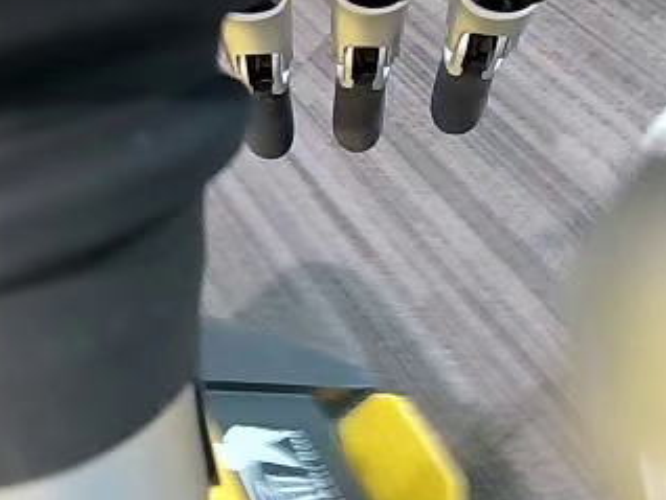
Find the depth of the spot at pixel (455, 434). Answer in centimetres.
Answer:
61.9 centimetres
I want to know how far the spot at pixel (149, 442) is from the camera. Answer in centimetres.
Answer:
6.5 centimetres
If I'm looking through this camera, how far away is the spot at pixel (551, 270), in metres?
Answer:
0.596 metres
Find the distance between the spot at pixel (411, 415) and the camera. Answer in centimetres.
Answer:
61.5 centimetres
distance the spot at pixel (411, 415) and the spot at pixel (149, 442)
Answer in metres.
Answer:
0.573 metres
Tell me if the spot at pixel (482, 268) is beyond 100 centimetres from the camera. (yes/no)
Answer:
No
